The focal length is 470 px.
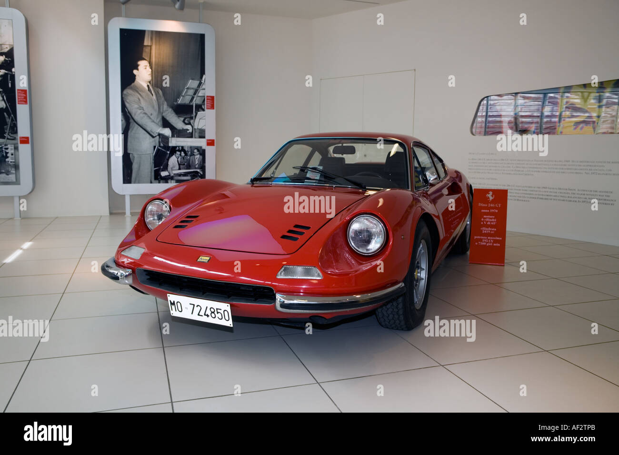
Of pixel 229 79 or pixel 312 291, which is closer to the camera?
pixel 312 291

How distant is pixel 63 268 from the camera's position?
12.8 feet

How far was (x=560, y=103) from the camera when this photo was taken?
582 centimetres

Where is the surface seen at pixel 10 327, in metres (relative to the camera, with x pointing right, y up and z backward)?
(-1.63, -0.55, -2.58)

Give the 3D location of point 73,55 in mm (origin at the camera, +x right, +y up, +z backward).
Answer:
(-3313, 2412, -6625)

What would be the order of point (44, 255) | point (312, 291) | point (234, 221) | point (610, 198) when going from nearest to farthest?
point (312, 291)
point (234, 221)
point (44, 255)
point (610, 198)

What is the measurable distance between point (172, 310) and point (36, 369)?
642 mm

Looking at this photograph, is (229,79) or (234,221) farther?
(229,79)

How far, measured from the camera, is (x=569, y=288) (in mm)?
3670

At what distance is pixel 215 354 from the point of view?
7.61ft

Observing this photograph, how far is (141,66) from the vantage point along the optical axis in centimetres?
680

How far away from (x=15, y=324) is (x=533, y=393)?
265 cm

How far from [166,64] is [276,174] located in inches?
182

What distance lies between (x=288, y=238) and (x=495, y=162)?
510cm

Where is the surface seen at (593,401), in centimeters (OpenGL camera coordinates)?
(117, -72, -195)

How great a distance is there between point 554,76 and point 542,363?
470cm

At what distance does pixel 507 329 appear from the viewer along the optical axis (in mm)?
2768

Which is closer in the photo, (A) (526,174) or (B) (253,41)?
(A) (526,174)

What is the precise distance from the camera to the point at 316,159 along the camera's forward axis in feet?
10.5

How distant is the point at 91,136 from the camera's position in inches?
270

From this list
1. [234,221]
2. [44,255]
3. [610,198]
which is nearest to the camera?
[234,221]

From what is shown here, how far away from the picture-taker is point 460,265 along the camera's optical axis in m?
4.36

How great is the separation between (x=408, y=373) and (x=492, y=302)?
1.36 metres
